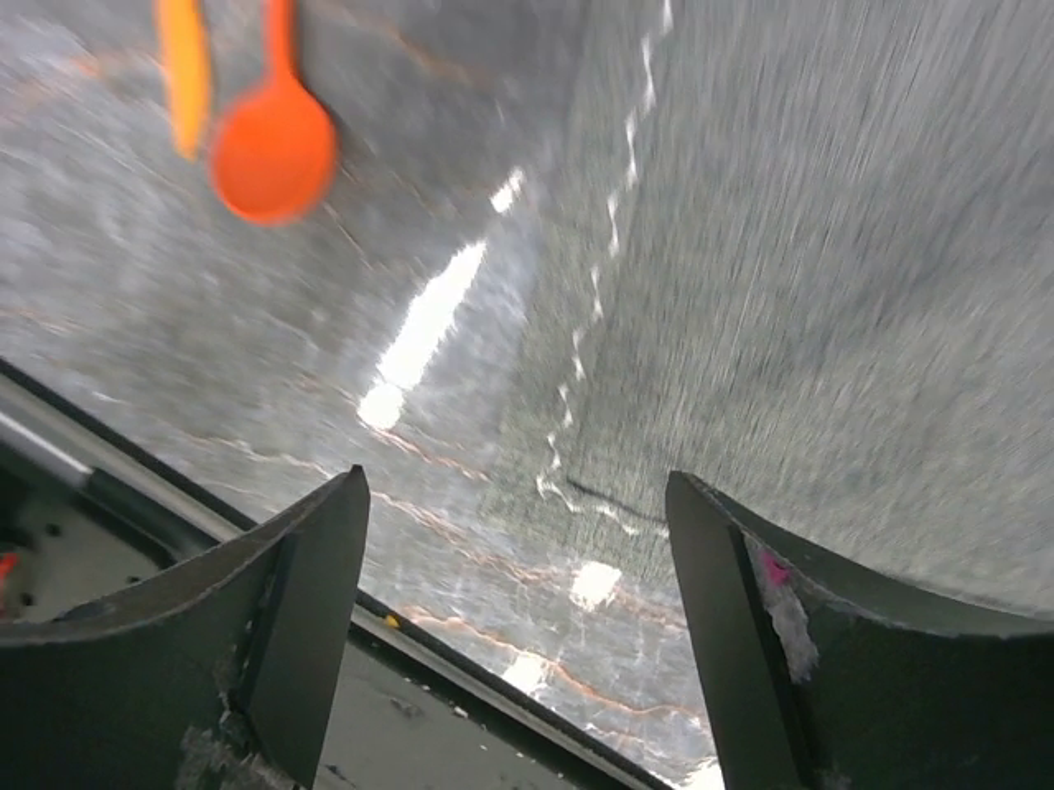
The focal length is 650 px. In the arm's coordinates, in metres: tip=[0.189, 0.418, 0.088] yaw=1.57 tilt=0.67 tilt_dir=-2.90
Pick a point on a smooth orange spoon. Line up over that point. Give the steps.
Smooth orange spoon: pixel (275, 140)
Spot straight below the gripper: (557, 410)
Error right in the picture ≈ -0.089 m
Error up in the picture ≈ 0.089 m
Picture right, in the arm's axes = (cos(yaw), sin(yaw)) = (cos(1.57), sin(1.57)) = (0.001, 1.000)
Picture up, in the arm's axes = (-sin(yaw), cos(yaw)) = (-1.000, 0.001)
Move = error right × picture right + error up × picture up = -0.089 × (0.001, 1.000) + 0.089 × (-1.000, 0.001) = (-0.089, -0.089) m
Goal = tip + move = (0.189, 0.418) + (-0.089, -0.089) = (0.100, 0.329) m
Distance to move = √((-0.089)² + (-0.089)²) = 0.126 m
Lined up before moving (within 0.02 m)? 0.126 ≥ 0.02, so no
